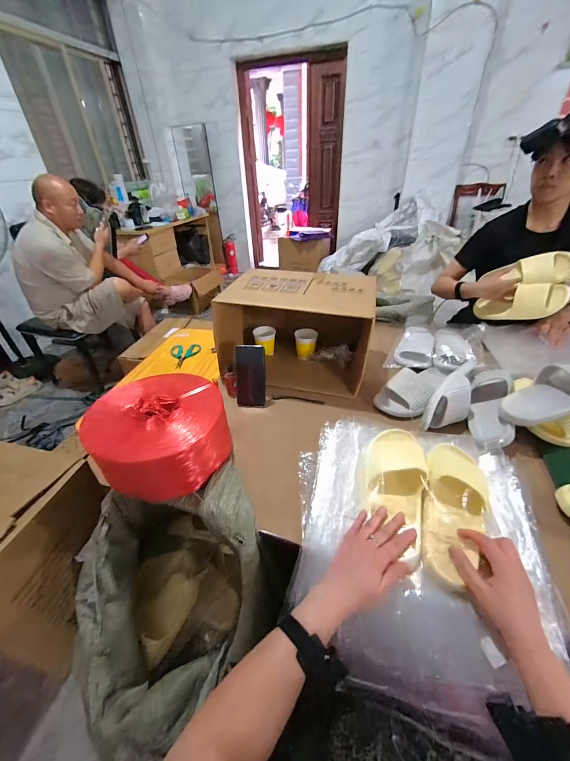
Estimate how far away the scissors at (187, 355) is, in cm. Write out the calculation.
Edges: (175, 367), (201, 346)
Physical size across the line of sight ≈ 11.5 cm
Size in pixels = √((201 − 175)² + (367 − 346)²) = 33 px
Focal length ≈ 300 px
Depth = focal length × physical size ÷ size in pixels = 300 × 11.5 ÷ 33 = 104.5 cm
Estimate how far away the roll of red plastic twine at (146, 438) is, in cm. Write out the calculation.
Edges: (78, 438), (231, 438)
Physical size across the line of sight ≈ 33.4 cm
Size in pixels = 231 − 78 = 153 px
Depth = focal length × physical size ÷ size in pixels = 300 × 33.4 ÷ 153 = 65.5 cm
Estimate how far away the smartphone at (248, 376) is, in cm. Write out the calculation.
Edges: (249, 345), (252, 407)
Physical size across the line of sight ≈ 16.5 cm
Size in pixels = √((252 − 249)² + (407 − 345)²) = 62 px
Depth = focal length × physical size ÷ size in pixels = 300 × 16.5 ÷ 62 = 79.8 cm
